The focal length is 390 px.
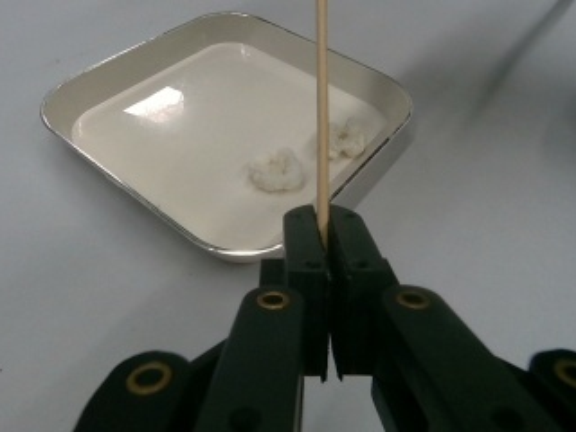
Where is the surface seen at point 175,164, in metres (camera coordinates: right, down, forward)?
(-0.056, -0.025, 0.192)

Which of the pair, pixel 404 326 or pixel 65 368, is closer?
pixel 404 326

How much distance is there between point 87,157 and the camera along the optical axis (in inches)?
6.63

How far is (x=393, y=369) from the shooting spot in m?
0.067

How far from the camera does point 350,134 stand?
0.201 metres

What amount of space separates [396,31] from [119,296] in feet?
0.888

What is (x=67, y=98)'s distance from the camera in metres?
0.198

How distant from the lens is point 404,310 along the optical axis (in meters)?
0.066

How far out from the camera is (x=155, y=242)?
166 millimetres

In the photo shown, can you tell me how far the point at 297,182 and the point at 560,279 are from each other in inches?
4.81

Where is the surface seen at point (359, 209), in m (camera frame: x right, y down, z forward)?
(0.034, -0.003, 0.186)

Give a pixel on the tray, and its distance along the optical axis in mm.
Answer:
(76, 89), 201 mm

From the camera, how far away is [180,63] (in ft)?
0.803

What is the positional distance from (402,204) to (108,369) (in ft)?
0.471

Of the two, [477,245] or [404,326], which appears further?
[477,245]

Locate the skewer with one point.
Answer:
(321, 108)

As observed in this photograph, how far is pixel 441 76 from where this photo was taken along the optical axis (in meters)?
0.264

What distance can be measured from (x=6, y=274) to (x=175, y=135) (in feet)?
0.326

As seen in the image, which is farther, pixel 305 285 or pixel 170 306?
pixel 170 306
